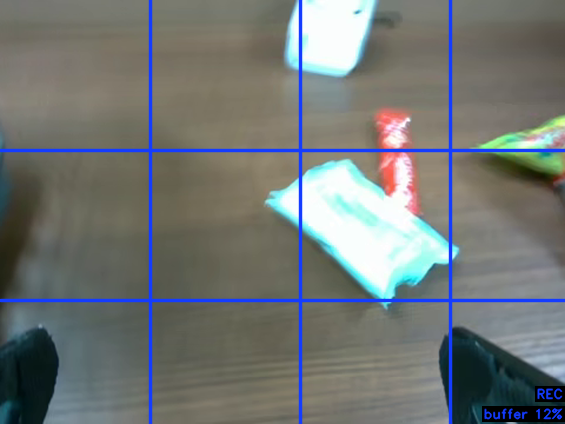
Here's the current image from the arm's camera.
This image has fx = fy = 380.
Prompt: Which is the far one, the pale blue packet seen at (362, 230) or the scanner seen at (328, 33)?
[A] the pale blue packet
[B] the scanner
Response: B

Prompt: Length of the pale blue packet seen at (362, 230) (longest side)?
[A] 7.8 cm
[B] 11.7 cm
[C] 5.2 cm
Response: B

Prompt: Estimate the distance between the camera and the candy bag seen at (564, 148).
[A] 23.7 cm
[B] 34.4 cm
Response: B

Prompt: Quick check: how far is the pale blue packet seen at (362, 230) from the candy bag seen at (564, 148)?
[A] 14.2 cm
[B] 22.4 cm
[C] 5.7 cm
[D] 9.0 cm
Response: B

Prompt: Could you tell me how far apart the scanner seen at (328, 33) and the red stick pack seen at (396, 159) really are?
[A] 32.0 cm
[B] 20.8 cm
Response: B

